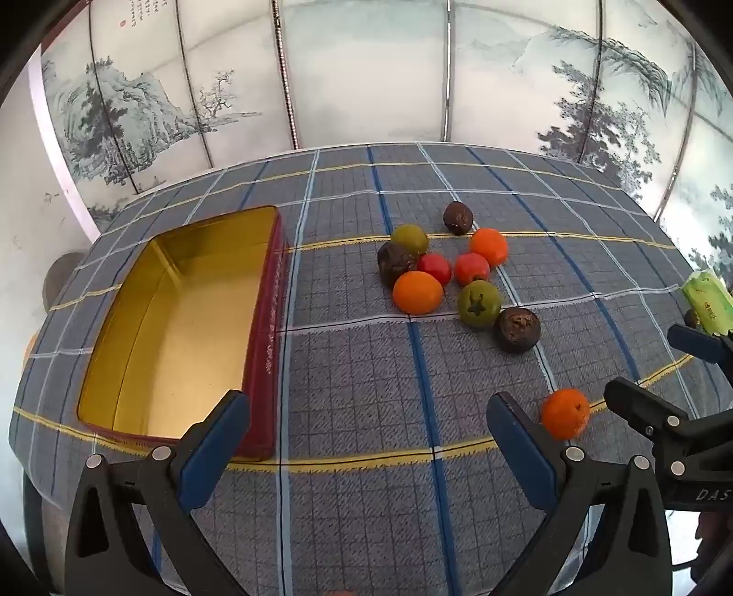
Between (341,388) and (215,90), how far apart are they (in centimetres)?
112.3

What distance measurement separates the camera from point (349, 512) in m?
0.14

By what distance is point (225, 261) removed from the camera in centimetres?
28.9

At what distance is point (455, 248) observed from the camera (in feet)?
0.93

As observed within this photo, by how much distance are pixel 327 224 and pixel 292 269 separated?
8.1 cm

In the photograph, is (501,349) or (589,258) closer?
(501,349)

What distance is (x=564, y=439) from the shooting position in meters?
0.14

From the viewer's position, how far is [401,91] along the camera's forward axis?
2.176 feet

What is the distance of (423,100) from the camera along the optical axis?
682 millimetres

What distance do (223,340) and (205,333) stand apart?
0.02 meters

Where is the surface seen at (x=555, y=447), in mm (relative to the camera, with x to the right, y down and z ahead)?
(57, 41, 63)

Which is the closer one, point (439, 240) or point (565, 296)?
point (565, 296)

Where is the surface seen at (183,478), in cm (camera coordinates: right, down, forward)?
(-5.0, 4.5, 5.4)

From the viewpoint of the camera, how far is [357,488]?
148 mm

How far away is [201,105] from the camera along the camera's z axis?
74.0 centimetres

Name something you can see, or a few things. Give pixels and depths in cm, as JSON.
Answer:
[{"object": "red toffee tin", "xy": [270, 330], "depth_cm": 19.7}]

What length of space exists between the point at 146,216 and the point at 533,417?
0.68 metres

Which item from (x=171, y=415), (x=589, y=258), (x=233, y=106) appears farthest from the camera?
(x=233, y=106)
